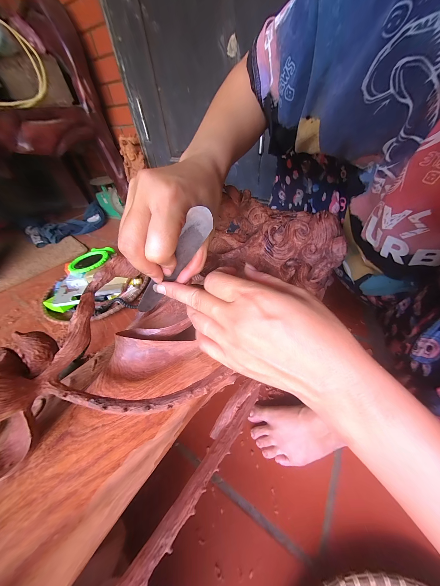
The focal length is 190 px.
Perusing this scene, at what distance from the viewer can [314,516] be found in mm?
276

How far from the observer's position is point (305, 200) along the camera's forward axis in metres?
0.435

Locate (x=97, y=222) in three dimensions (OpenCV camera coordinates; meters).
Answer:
(-0.661, -0.382, 1.025)

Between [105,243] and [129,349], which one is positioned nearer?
[129,349]

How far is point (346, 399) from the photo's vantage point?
0.370ft

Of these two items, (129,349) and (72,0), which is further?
(72,0)

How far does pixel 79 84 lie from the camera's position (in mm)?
701

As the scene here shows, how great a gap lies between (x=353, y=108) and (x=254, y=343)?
9.22 inches

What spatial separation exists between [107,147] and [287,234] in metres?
0.954

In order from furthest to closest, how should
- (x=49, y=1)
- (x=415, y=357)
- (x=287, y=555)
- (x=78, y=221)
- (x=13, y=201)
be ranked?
1. (x=13, y=201)
2. (x=78, y=221)
3. (x=49, y=1)
4. (x=287, y=555)
5. (x=415, y=357)

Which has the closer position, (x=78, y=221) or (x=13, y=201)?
(x=78, y=221)

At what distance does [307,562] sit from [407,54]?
527 millimetres

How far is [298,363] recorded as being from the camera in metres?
0.121

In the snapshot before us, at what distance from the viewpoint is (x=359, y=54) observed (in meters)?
0.151

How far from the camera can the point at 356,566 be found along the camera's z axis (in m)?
0.231

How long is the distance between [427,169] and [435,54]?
0.237ft

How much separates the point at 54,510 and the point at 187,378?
113 millimetres

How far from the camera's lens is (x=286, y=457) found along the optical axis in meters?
0.315

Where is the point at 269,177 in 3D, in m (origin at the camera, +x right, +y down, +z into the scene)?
(0.185, -0.433, 0.708)

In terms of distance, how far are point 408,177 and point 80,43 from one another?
113.3 cm

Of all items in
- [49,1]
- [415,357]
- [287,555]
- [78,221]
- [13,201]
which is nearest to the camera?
[415,357]

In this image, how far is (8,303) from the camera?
0.642 metres

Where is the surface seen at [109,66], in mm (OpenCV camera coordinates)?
(-411, -843, 706)
